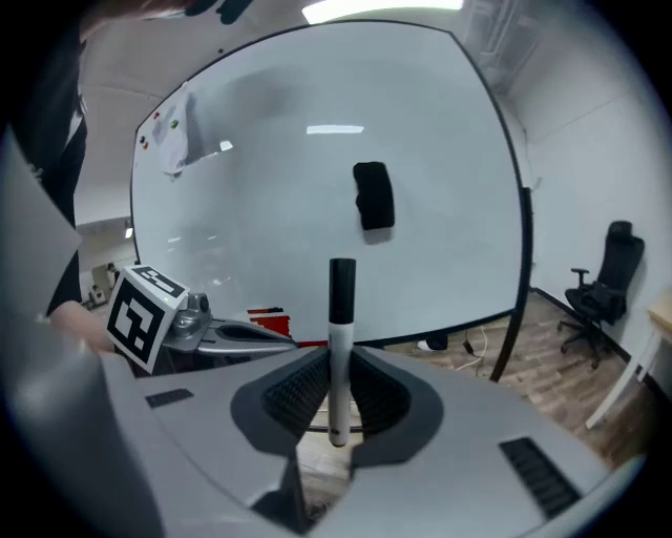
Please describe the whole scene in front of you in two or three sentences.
A black-capped white marker is held between my gripper's fingers in front of a large whiteboard with a dark frame. A black object is on the board, a white cloth hangs near its upper left, and a person stands at the left edge. To the right, a black office chair sits on a wood-look floor by a white wall.
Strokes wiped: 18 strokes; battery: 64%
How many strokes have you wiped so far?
18 strokes
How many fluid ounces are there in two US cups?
16 fluid ounces
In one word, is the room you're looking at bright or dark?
Bright
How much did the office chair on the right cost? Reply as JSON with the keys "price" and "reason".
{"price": null, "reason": "The photo doesn't show what the chair cost."}
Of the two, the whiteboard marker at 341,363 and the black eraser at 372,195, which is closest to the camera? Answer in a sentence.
That's the whiteboard marker.
